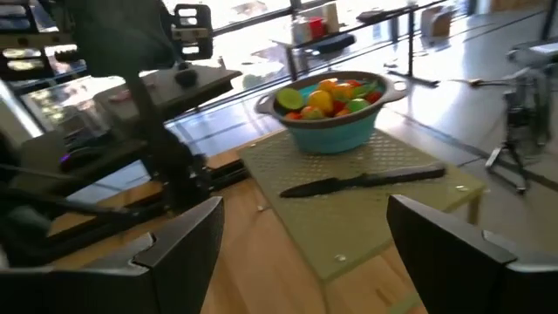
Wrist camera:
After a 20 centimeters push forward along its pointing axis, is the end effector still shy of the blue bowl near x=332, y=135? Return a boolean. Answer: true
The blue bowl near x=332, y=135, left of the hand or right of it? Tell me briefly. Answer: To center on the blue bowl near x=332, y=135, the arm must translate right.
